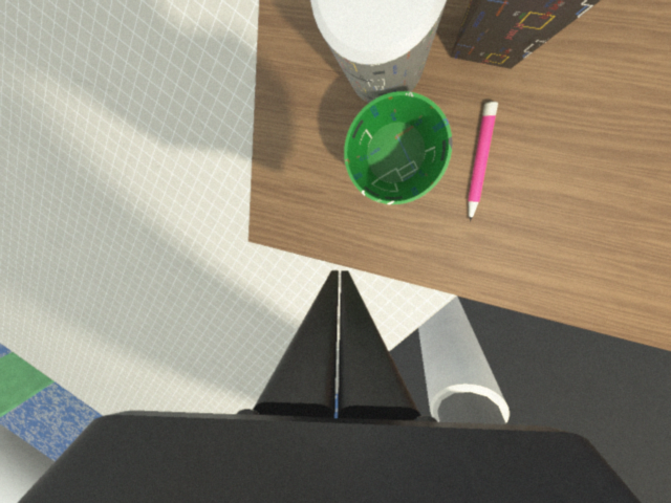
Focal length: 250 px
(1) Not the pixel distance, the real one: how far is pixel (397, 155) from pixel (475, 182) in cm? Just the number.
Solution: 7.6
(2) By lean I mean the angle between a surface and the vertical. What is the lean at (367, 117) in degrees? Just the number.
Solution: 6
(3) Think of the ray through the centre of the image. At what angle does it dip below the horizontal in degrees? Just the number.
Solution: 66
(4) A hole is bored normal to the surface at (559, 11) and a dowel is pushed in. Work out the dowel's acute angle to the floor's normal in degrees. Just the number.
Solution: 90
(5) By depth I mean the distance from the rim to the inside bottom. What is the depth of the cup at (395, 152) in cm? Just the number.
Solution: 6.8
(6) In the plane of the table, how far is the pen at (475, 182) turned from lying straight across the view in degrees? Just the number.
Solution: 89
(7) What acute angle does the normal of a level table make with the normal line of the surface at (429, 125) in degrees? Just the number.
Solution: 83
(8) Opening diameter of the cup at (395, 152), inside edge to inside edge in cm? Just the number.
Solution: 7.1
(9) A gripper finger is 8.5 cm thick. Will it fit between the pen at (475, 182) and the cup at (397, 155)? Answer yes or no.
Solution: No.
